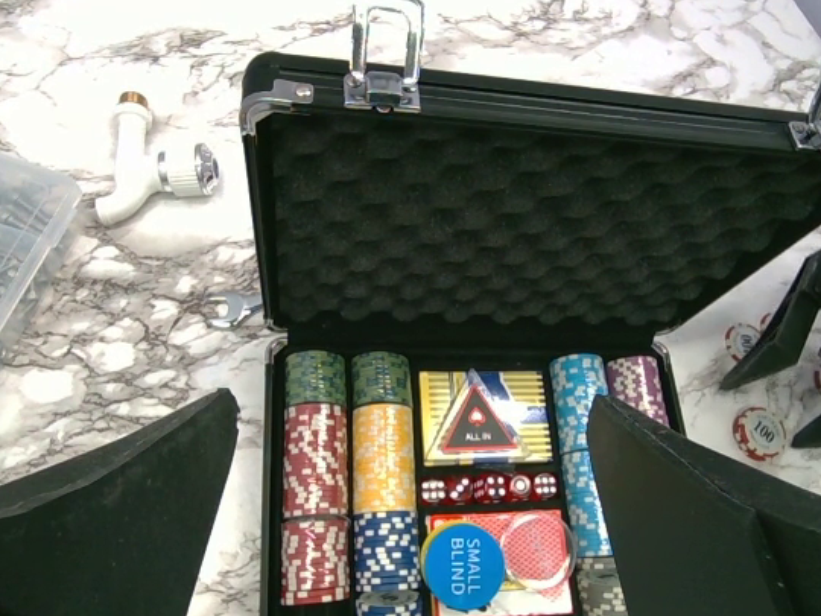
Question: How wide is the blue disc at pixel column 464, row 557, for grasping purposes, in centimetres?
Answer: around 5.0 cm

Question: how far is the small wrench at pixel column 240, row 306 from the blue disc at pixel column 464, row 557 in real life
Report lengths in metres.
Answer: around 0.234 m

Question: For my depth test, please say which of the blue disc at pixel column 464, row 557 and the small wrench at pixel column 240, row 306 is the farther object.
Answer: the small wrench

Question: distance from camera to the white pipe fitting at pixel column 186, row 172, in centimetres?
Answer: around 43.0 cm

